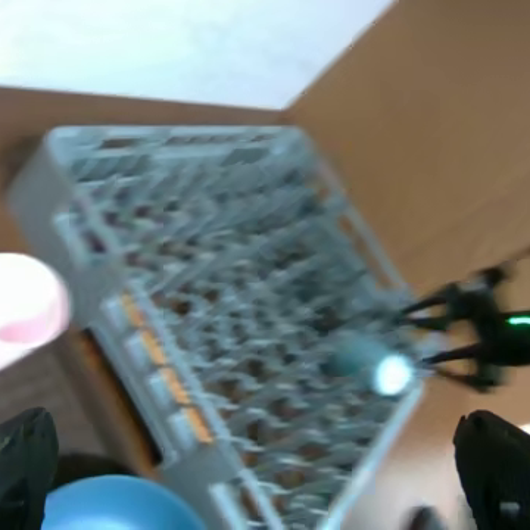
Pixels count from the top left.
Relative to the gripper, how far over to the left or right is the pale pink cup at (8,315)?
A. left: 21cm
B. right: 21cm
A
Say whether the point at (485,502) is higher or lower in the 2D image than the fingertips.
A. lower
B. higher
A
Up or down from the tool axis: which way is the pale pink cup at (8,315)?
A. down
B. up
A
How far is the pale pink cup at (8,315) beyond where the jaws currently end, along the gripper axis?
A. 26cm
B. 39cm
A
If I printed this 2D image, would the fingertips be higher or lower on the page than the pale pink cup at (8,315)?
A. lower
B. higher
A
